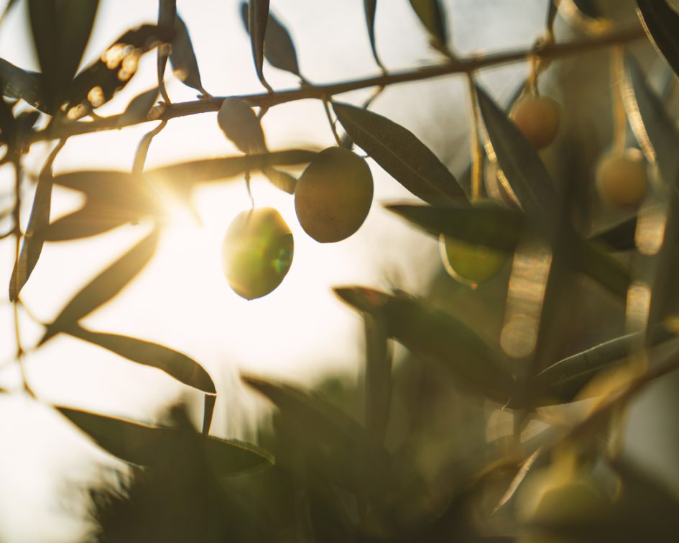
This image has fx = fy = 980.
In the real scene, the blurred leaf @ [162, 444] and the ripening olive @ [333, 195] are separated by 2.7 inches, point to point.
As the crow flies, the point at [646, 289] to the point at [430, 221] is 1.8 inches.
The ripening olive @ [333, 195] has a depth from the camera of 9.0 inches.
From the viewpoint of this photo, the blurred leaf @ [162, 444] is 8.4 inches away.
